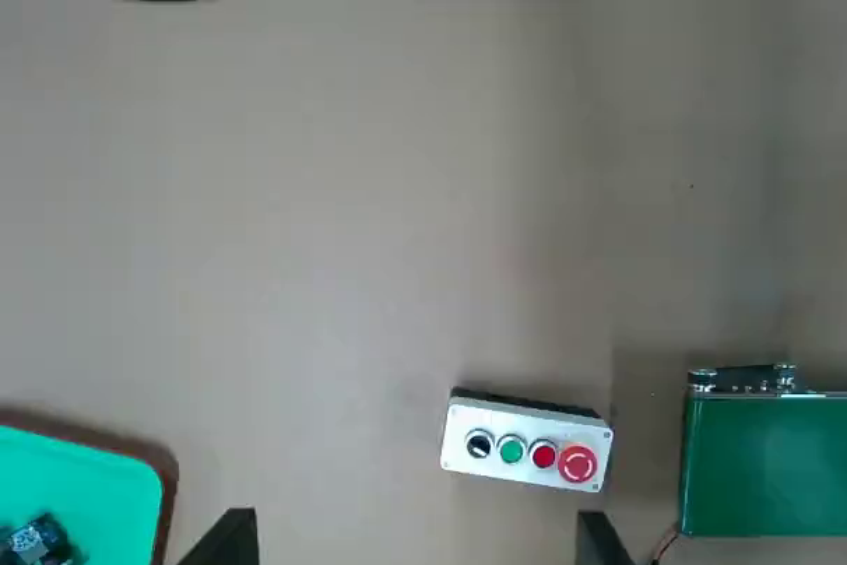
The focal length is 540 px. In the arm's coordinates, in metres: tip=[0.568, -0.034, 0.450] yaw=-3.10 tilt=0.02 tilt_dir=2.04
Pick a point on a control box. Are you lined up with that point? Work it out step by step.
Control box: pixel (527, 451)
Going straight down, the gripper lands at: (445, 330)
Gap right in the picture ≈ 0.083 m
Gap up in the picture ≈ -0.116 m
Picture right, in the arm's axes = (cos(yaw), sin(yaw)) = (cos(-3.10), sin(-3.10)) = (-0.999, -0.042)
Picture up, in the arm's axes = (-sin(yaw), cos(yaw)) = (0.042, -0.999)
Move = gap right × picture right + gap up × picture up = 0.083 × (-0.999, -0.042) + (-0.116) × (0.042, -0.999) = (-0.088, 0.112) m
New position = tip + move = (0.568, -0.034) + (-0.088, 0.112) = (0.480, 0.078) m
Distance to move = √((-0.088)² + 0.112²) = 0.142 m
Lined up (within 0.02 m)? 0.142 ≥ 0.02, so no
